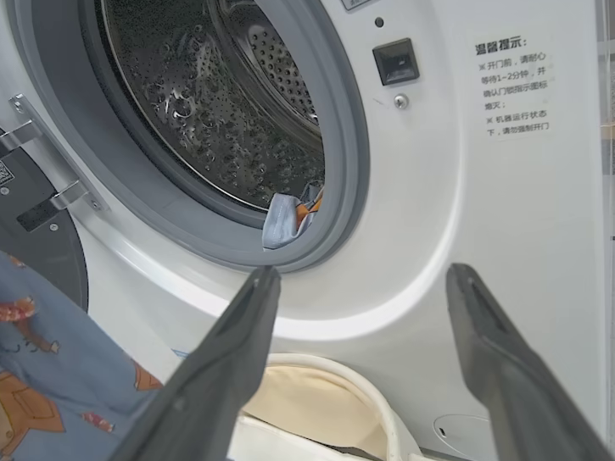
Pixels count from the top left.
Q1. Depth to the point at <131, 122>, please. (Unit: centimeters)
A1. Approx. 48.1 centimeters

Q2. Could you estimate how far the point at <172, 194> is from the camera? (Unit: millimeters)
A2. Approx. 490 millimeters

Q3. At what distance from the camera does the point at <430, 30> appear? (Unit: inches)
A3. Approx. 8.0 inches

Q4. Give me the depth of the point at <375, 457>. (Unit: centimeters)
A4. Approx. 47.4 centimeters

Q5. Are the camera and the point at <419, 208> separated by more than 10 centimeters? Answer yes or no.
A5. Yes

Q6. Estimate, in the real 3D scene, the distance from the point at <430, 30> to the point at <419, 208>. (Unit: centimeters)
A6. Approx. 11.9 centimeters

